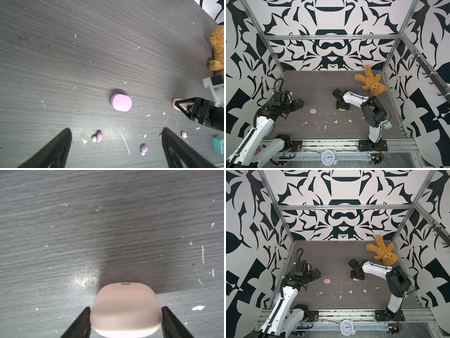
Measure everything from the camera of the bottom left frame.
If the end effector should aim straight at the peach case at (126, 311), what in-plane move is needed (inches)? 0.0 inches left and 0.4 inches up
